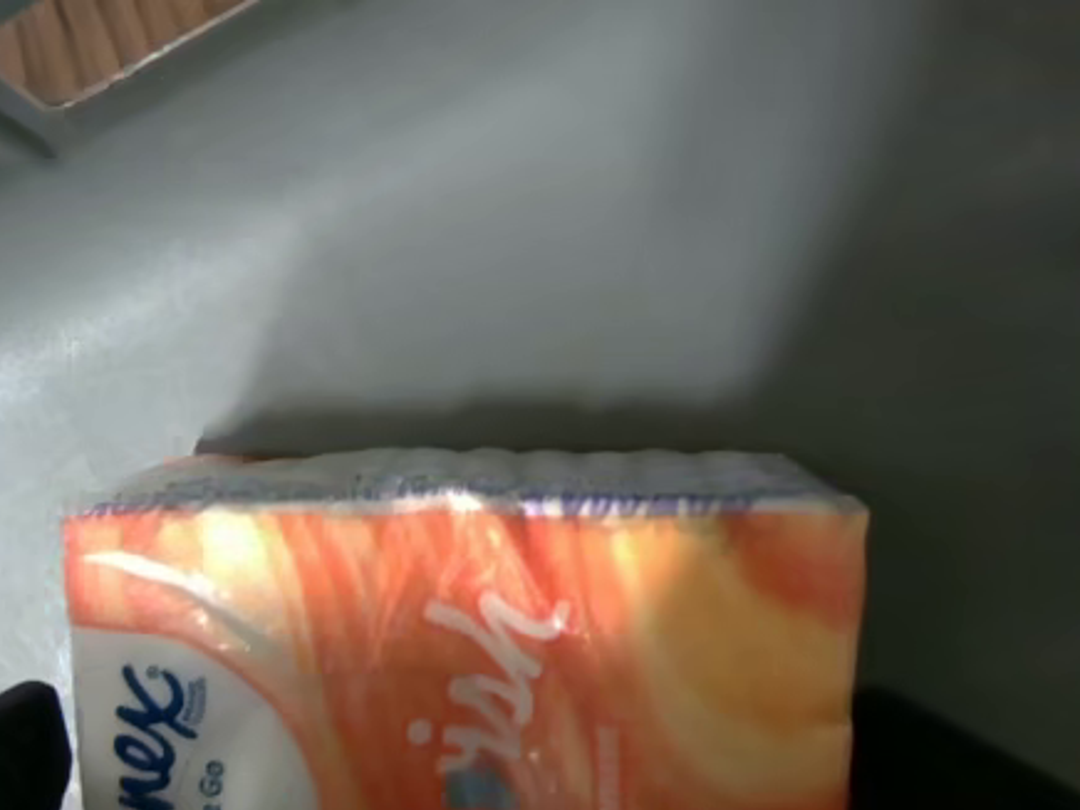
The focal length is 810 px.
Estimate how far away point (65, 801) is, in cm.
10.4
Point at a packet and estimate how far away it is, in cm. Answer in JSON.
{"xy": [466, 670], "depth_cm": 6.9}
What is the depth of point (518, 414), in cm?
9.6
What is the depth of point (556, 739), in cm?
7.0
